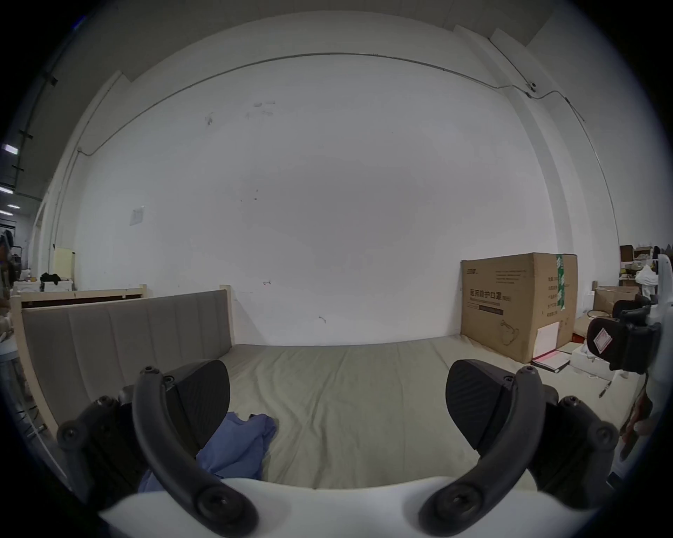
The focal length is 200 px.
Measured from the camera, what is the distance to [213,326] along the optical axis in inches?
35.67

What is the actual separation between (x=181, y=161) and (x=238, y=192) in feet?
2.54

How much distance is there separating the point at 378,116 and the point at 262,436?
6.139 feet

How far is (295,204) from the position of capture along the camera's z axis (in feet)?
3.88

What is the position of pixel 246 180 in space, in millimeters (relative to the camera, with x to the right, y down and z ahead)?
(-613, -610, 1189)

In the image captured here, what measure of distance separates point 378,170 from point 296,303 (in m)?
1.00

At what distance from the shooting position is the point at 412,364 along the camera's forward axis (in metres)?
0.80

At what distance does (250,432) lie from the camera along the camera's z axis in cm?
35.7

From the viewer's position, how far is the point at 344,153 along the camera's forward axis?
119.8cm

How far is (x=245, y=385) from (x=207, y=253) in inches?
36.83

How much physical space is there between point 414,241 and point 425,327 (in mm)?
553

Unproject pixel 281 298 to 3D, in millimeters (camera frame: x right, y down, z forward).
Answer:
(-329, 170, 1164)

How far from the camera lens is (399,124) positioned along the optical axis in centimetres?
120.6

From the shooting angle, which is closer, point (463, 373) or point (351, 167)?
point (463, 373)

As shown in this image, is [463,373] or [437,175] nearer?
[463,373]

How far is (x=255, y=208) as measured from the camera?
1.18m

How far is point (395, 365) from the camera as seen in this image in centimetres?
81.3

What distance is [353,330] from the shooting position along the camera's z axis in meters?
1.16

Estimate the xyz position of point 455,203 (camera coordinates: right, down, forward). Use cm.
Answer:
(82.8, -46.5, 118.9)

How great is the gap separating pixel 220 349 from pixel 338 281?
2.612 feet

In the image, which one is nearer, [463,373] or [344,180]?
[463,373]
